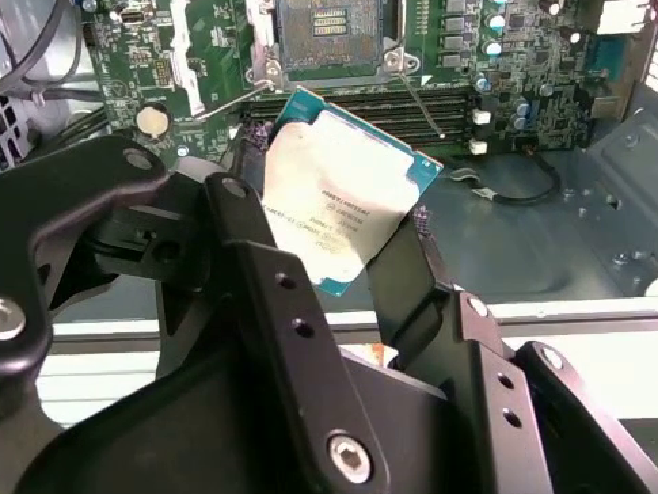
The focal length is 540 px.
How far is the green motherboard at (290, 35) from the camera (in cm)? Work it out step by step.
Physical size ≈ 30.5 cm
Endpoints: (84, 35), (630, 35)
Size in the image = 630 - 84 = 546 px
Distance = focal length × physical size / size in the image = 540 × 30.5 / 546 = 30.2 cm
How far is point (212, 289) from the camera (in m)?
0.10
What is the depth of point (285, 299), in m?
0.08
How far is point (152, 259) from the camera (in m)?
0.11
